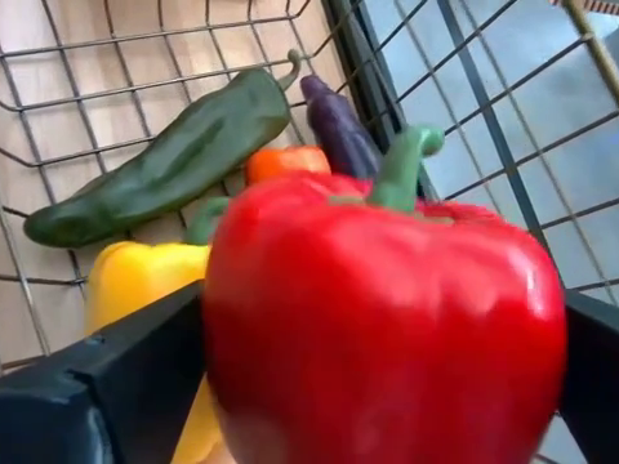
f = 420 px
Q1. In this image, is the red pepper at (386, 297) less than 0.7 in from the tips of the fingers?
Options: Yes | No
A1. No

